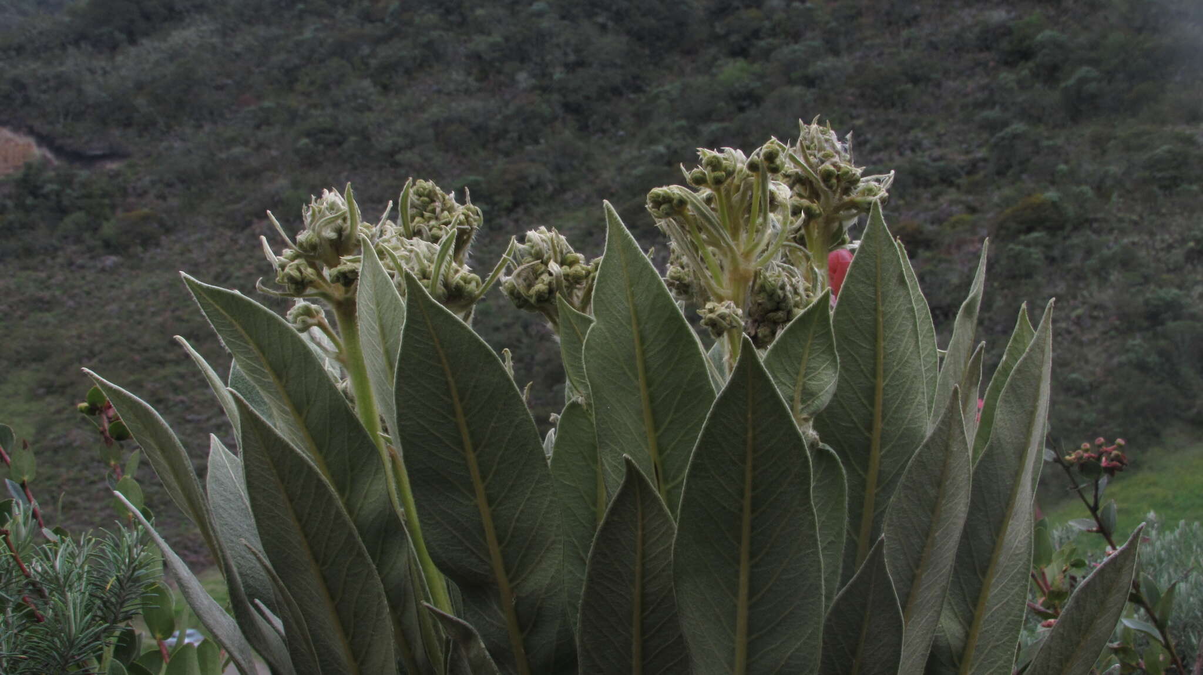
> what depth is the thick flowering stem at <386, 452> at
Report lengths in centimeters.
75.9 centimeters.
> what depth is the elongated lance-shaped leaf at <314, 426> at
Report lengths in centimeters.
68.9 centimeters.
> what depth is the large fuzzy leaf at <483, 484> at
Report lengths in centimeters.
65.4 centimeters.
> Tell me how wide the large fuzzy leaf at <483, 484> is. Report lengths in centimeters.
8.0 centimeters.
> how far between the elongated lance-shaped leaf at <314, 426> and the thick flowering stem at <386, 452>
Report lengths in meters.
0.080 meters.
